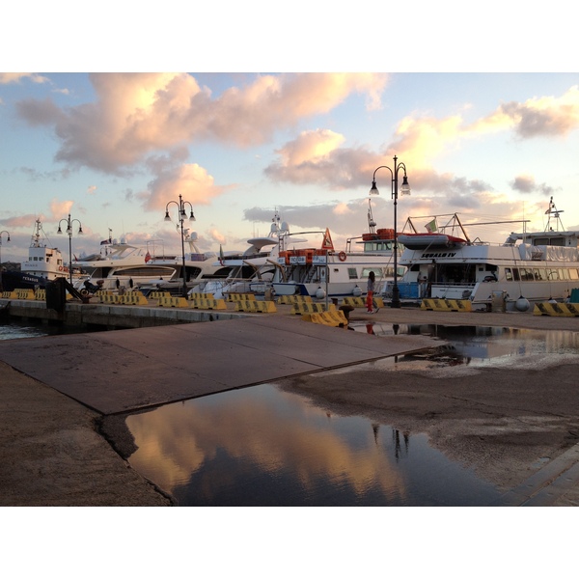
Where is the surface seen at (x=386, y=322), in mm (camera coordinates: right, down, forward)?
(3547, 1218, 18781)

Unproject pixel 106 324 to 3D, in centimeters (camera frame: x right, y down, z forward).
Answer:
(-1022, 197, 2869)

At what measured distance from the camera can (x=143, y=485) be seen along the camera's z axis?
461 cm

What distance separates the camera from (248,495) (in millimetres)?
4496

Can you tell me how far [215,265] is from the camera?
5056cm

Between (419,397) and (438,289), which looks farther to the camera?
(438,289)

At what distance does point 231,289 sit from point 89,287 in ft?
43.3

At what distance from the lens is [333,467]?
203 inches

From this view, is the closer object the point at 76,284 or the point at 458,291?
the point at 458,291

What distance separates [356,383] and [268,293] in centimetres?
2067

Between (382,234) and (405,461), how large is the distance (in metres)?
38.3

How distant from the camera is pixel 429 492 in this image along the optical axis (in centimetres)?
455

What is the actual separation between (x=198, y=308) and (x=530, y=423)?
69.5 feet

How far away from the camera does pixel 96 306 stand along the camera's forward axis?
30.3 m

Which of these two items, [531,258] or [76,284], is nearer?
[531,258]

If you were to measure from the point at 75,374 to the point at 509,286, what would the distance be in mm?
22051

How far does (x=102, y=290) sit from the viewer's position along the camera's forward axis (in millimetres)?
38906

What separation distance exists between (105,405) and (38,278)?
51190mm

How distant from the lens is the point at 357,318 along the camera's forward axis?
66.7ft

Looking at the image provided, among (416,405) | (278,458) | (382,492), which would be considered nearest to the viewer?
(382,492)

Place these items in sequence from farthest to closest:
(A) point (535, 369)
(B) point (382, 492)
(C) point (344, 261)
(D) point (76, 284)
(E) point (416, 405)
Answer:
(D) point (76, 284)
(C) point (344, 261)
(A) point (535, 369)
(E) point (416, 405)
(B) point (382, 492)

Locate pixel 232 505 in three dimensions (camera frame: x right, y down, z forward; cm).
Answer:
(-48, 181, 430)

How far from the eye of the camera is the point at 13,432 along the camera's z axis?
5.84 m
